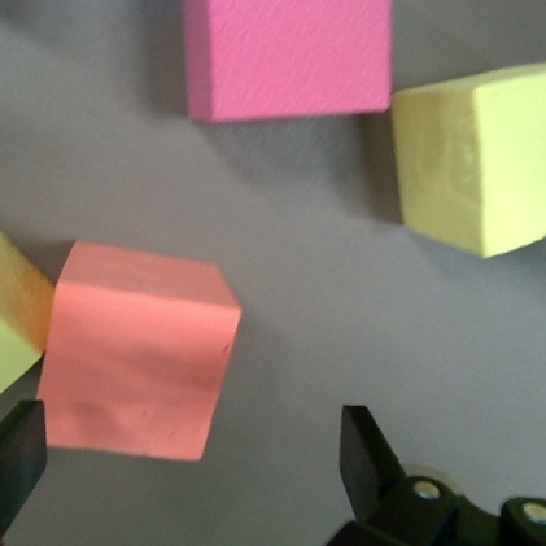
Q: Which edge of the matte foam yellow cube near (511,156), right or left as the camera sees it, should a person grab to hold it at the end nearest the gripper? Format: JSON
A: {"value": "left"}
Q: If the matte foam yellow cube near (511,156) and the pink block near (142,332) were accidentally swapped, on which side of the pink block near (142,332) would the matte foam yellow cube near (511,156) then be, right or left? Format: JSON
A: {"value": "left"}
